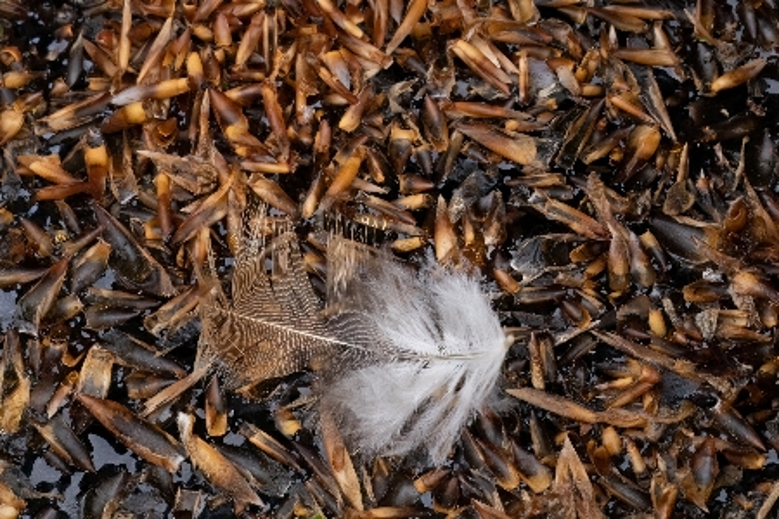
Input: How far is pixel 113,322 from where the picture was taken?
Output: roughly 245 millimetres
Input: In this picture, how far from the camera is the feather at 360,339?
Output: roughly 241 millimetres
Input: Can you estimate how far pixel 85,0 is from the feather at 360,339?
Output: roughly 74 millimetres
Input: Does pixel 560,378 fall at a range of less than 600 millimetres from the camera? Reply YES or NO.
Output: YES
Input: distance camera pixel 218,269
Output: roughly 245 millimetres
Input: Where along the depth axis is pixel 85,0, counting from the camera?
Output: roughly 253 millimetres
